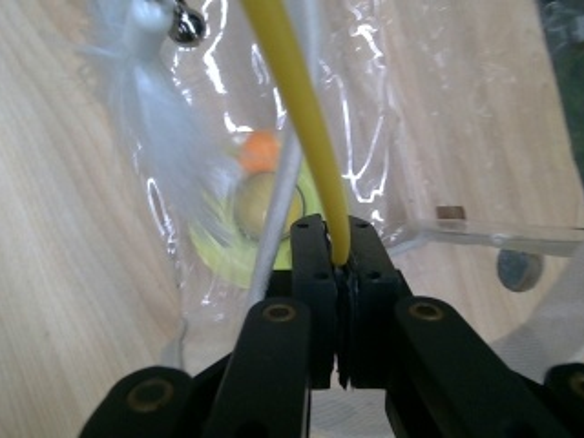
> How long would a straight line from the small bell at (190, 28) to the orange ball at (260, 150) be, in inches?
Best guess: 4 in.
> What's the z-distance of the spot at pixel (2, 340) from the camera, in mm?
Looks like 247 mm.
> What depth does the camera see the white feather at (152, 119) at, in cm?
Depth: 26 cm.
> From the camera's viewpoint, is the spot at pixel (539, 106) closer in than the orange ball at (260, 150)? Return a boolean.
False
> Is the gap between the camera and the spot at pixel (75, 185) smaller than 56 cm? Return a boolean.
True
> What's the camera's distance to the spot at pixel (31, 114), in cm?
Around 25 cm.
